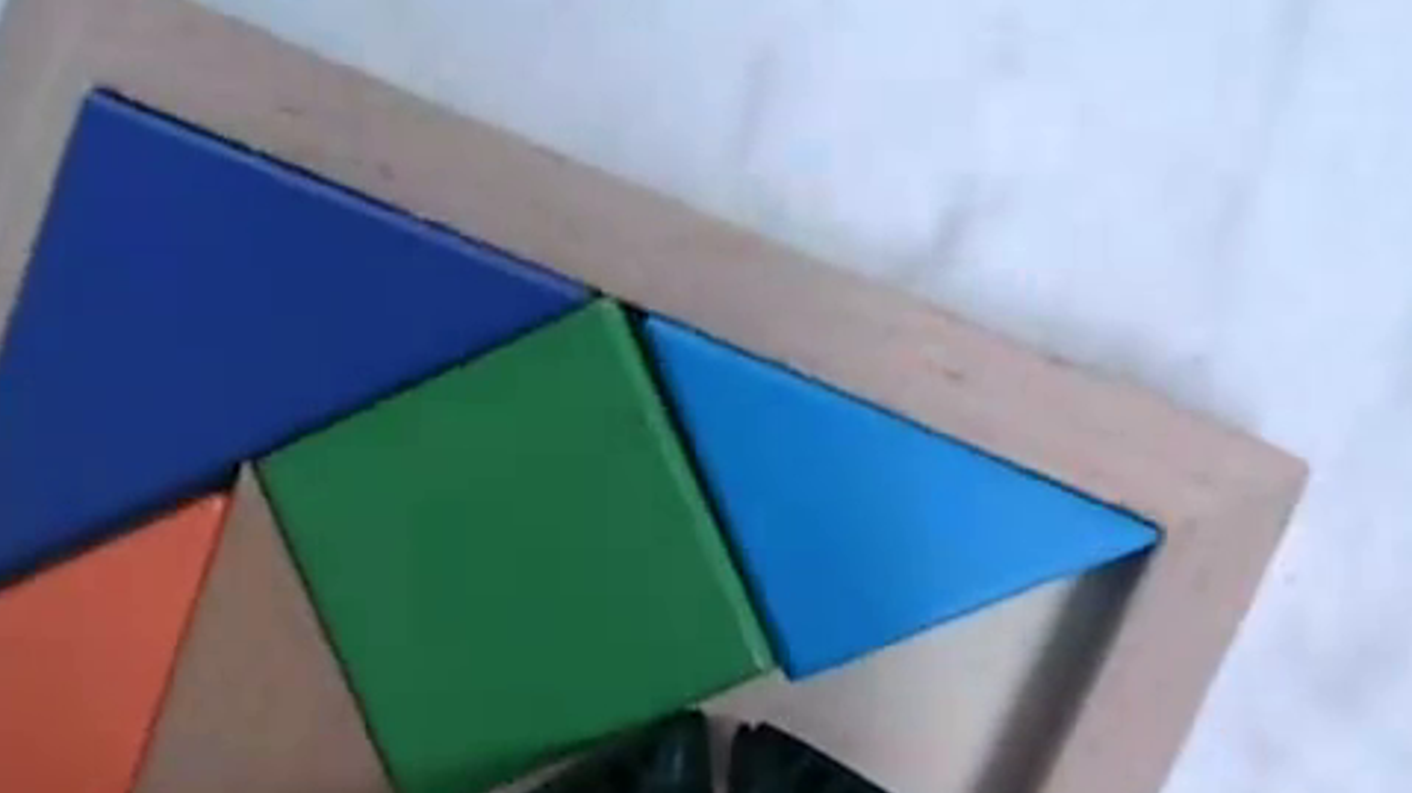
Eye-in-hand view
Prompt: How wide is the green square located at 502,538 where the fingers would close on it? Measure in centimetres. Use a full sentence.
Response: The width across the green square located at 502,538 works out to 3.6 centimetres.

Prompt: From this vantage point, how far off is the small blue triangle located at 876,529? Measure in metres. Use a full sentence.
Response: The small blue triangle located at 876,529 has a depth from the camera of 0.118 metres.

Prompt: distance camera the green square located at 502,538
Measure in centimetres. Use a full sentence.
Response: The green square located at 502,538 has a depth from the camera of 11.9 centimetres.

